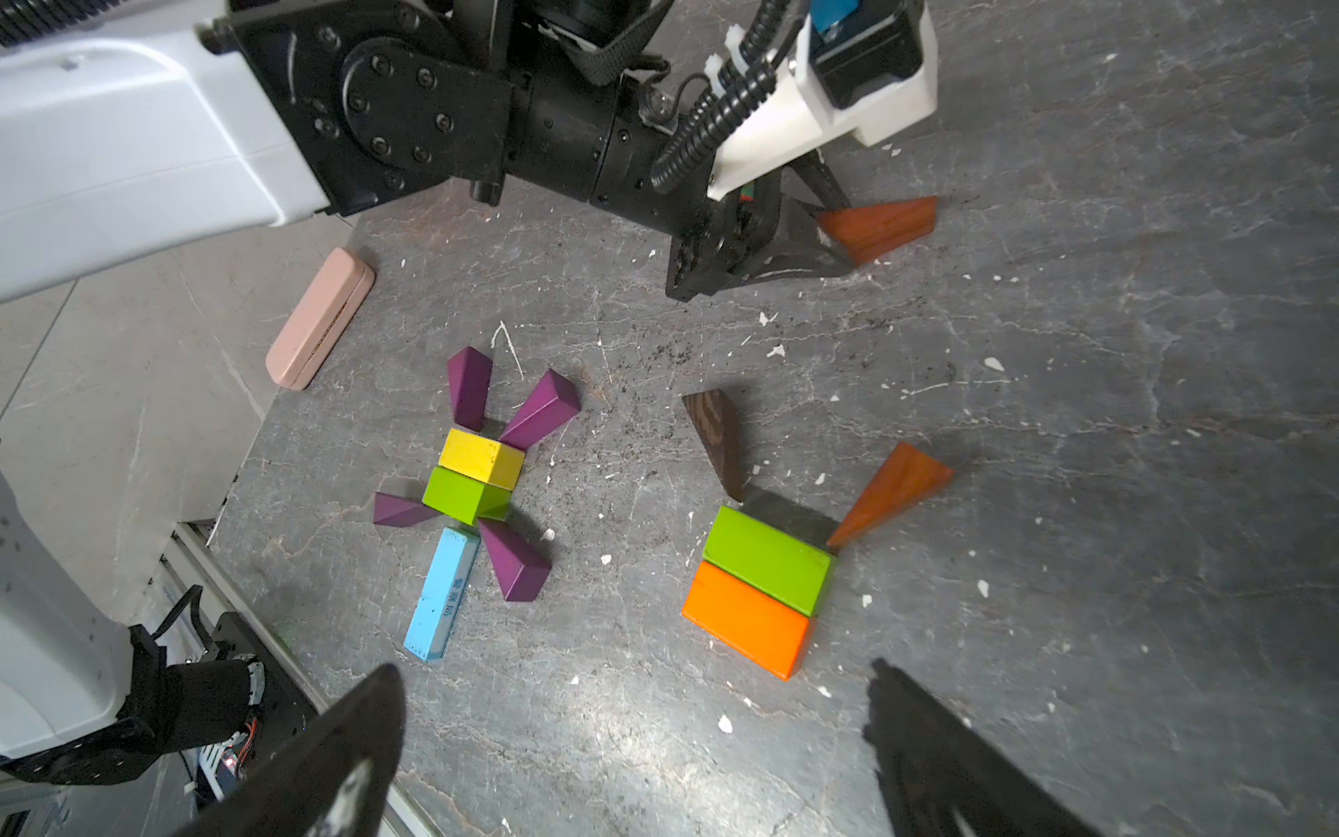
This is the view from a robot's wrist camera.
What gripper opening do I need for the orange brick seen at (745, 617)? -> 3.0cm
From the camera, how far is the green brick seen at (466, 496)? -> 34.4cm
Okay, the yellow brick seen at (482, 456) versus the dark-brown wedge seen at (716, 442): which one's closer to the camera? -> the dark-brown wedge
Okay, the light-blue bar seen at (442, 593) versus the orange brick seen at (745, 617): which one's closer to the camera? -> the orange brick
